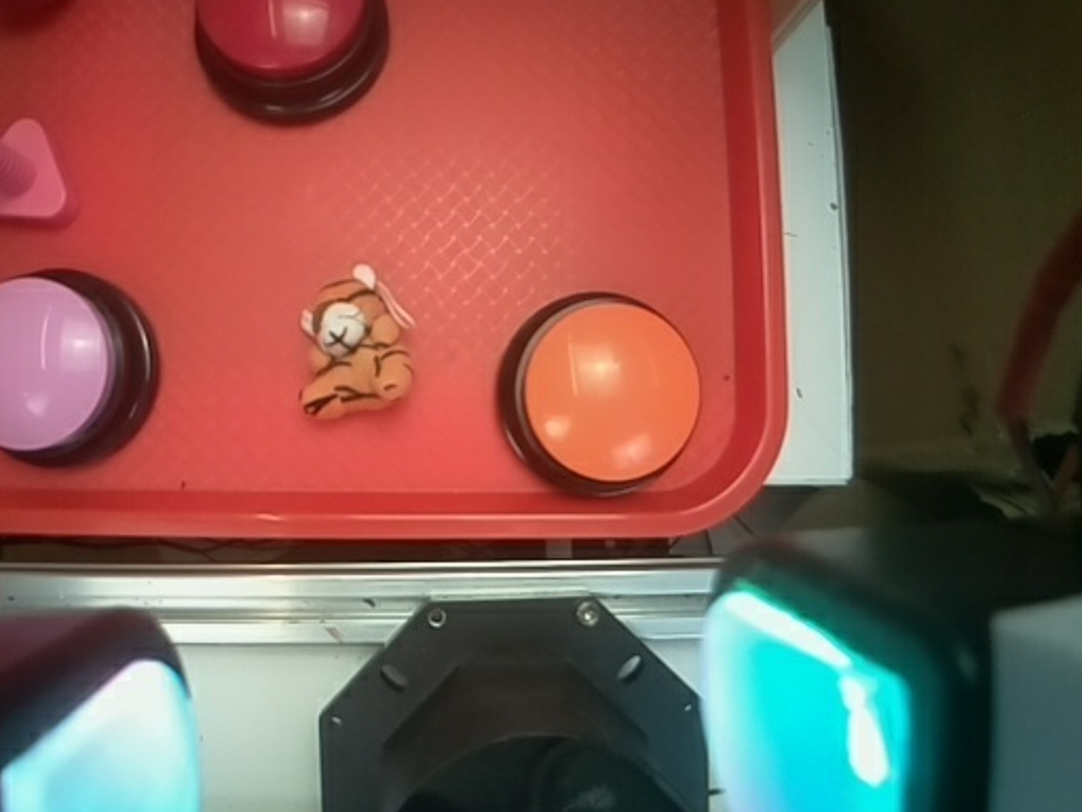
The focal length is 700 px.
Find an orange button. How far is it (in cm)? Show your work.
Pixel: (609, 388)
Edge pixels: (609, 301), (609, 481)
Apparent size = 481 - 301 = 180 px
Physical size ≈ 7.2 cm
Distance from the camera = focal length * physical size / apparent size = 700 * 7.2 / 180 = 28.0 cm
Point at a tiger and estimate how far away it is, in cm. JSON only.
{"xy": [358, 343], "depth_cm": 28.3}
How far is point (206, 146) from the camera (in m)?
0.314
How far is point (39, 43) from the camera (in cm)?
31.5
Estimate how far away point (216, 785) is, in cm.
29.0
